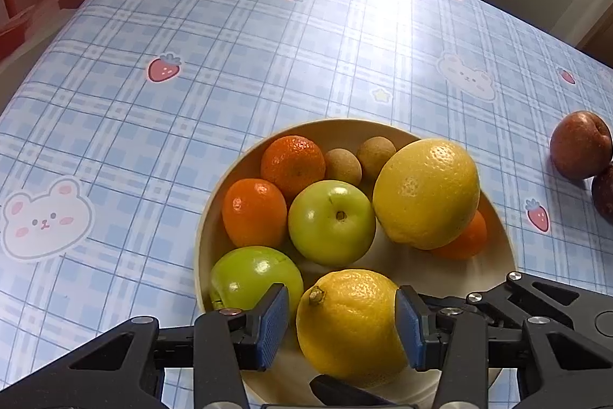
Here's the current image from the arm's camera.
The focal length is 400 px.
[request] Which side of the apple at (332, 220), left or right from the camera's view, is farther from the reddish-brown fruit at (580, 146) for a hand to reach in?
A: right
B: left
[reply] B
[request] If you stood facing the lens, would the lemon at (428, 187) be on your right compared to the reddish-brown fruit at (580, 146)?
A: yes
B: no
[reply] A
[request] Going by the picture, should the lemon be shifted right or left to make it more off-centre?
A: right
B: left
[reply] A
[request] Going from the top of the image toward the bottom, which do you get to later: the apple or the reddish-brown fruit at (580, 146)?
A: the apple
B: the reddish-brown fruit
[reply] A
